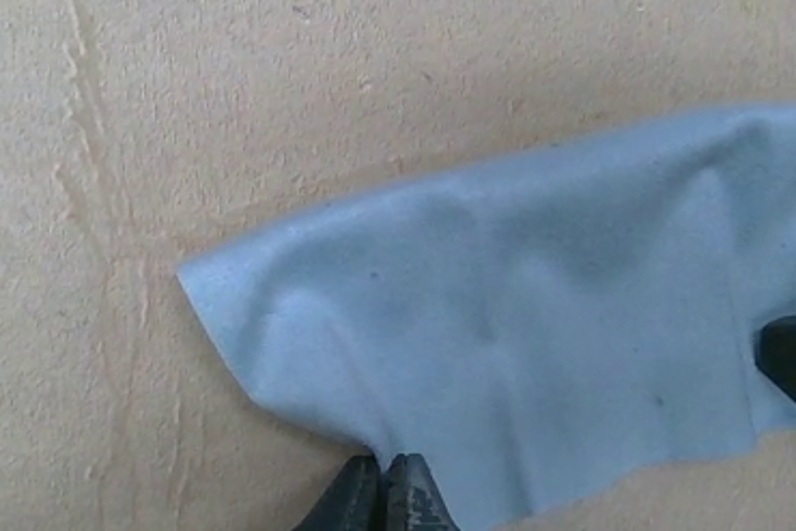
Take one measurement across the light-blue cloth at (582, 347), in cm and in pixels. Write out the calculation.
Real size ≈ 6.6 cm
Edge pixels: (525, 154), (620, 476)
Apparent size = √((620 − 525)² + (476 − 154)²) = 336 px
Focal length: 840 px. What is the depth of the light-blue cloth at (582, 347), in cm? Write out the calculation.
Depth = focal length × real size ÷ apparent size = 840 × 6.6 ÷ 336 = 16.5 cm
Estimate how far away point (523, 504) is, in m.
0.163
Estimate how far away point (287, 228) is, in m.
0.140
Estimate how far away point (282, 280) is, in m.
0.140
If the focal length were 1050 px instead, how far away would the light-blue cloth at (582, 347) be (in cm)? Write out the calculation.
Depth = focal length × real size ÷ apparent size = 1050 × 6.6 ÷ 336 = 20.6 cm
